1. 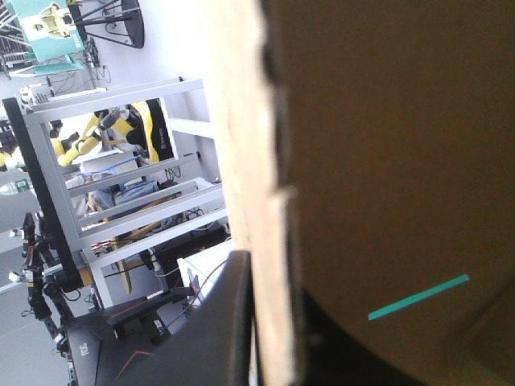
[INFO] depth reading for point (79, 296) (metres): 1.89
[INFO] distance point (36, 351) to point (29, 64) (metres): 2.30
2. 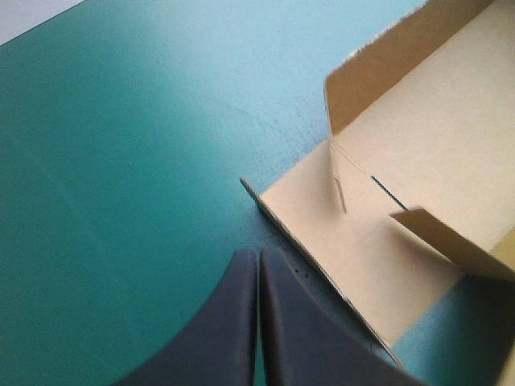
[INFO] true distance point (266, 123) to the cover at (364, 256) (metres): 0.17
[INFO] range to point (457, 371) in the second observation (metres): 0.34
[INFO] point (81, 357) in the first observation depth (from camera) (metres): 1.58
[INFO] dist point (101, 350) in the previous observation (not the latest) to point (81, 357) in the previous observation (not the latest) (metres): 0.08
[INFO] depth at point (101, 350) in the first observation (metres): 1.59
